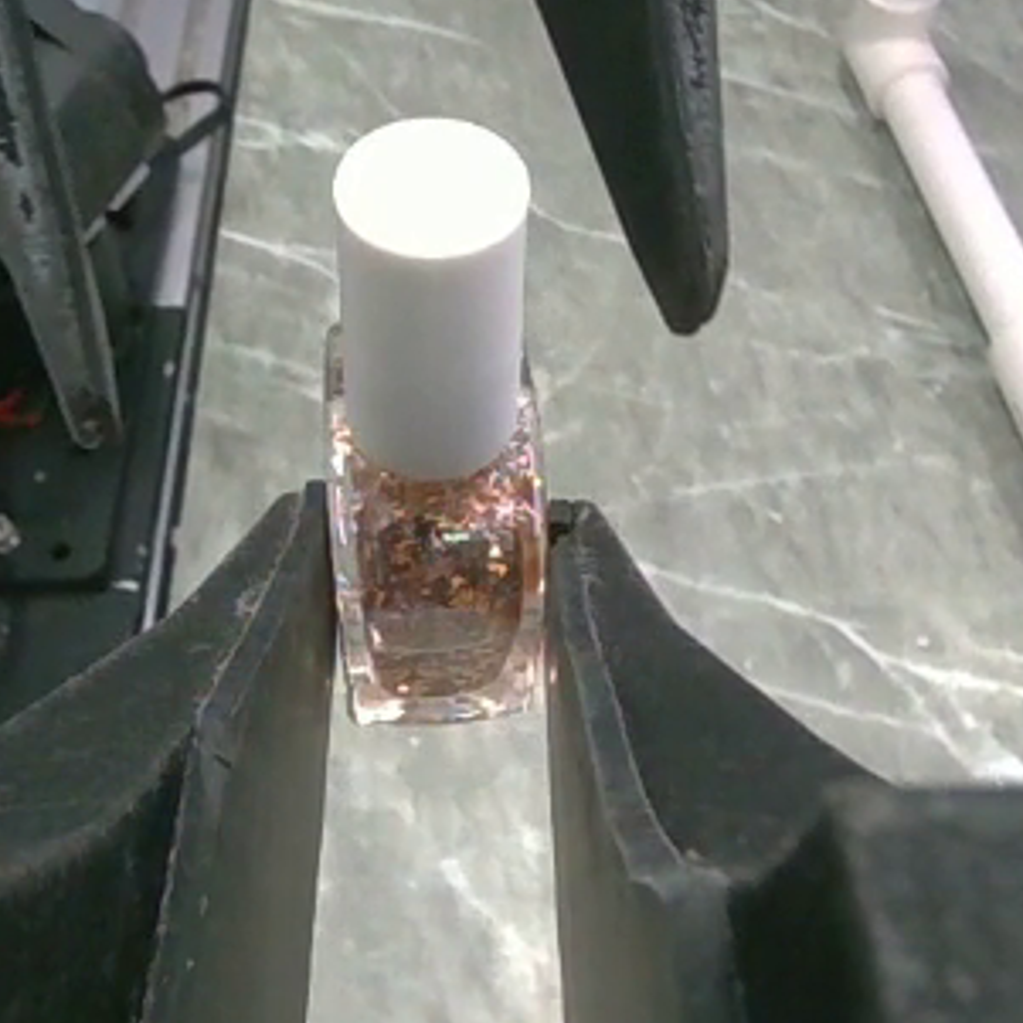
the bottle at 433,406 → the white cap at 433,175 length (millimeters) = 20
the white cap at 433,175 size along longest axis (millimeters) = 31
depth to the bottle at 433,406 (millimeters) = 124
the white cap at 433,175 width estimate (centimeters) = 1.4
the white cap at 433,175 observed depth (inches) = 4.6
